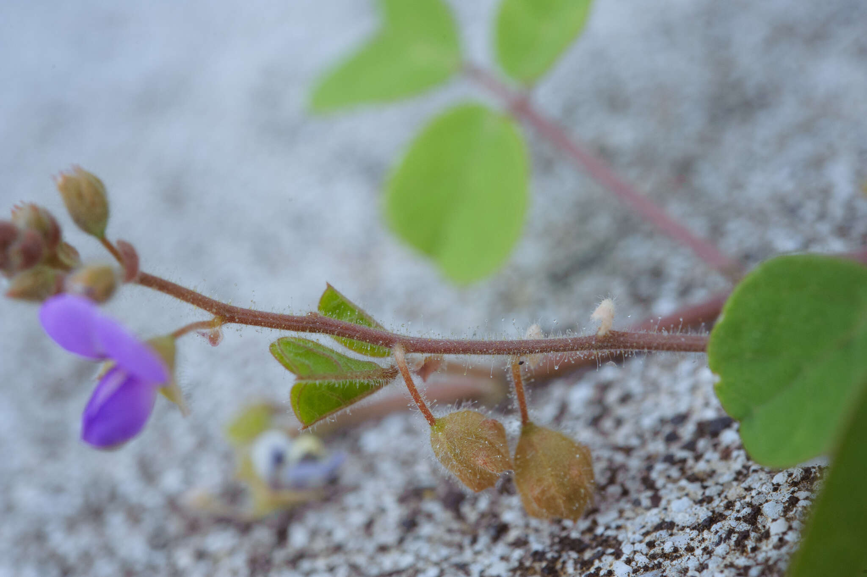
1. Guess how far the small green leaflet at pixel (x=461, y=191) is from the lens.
7.7 centimeters.
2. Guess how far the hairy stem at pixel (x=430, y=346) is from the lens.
4.8 centimeters.
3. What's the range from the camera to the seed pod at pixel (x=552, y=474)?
5.1 centimeters.
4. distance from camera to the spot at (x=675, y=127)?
9.0 centimeters.
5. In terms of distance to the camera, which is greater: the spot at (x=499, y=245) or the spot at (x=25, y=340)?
The spot at (x=25, y=340).
